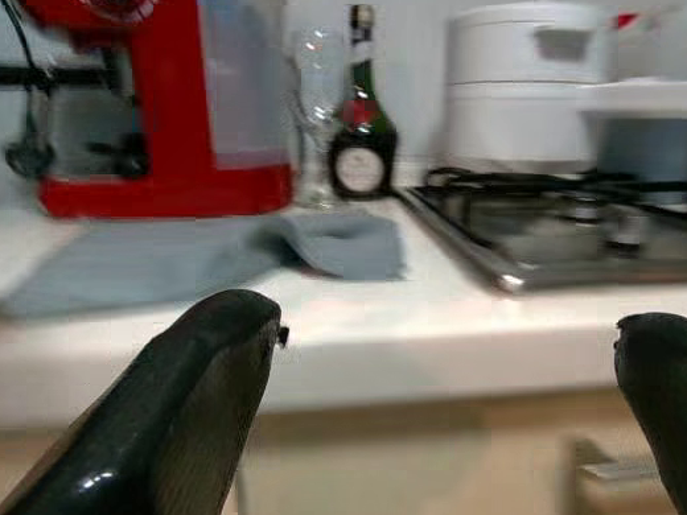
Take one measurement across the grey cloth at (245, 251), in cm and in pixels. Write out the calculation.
Real size ≈ 26.4 cm
Opposite edges: (25, 276), (399, 234)
Size in the image = √((399 - 25)² + (276 - 234)²) = 376 px
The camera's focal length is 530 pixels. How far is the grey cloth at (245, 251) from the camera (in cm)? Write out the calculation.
Depth = focal length × real size / size in the image = 530 × 26.4 / 376 = 37.2 cm
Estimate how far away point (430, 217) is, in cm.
51.7
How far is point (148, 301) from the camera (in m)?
0.283
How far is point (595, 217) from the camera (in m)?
0.470
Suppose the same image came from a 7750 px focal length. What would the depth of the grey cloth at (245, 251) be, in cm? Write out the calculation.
Depth = focal length × real size / size in the image = 7750 × 26.4 / 376 = 544.1 cm
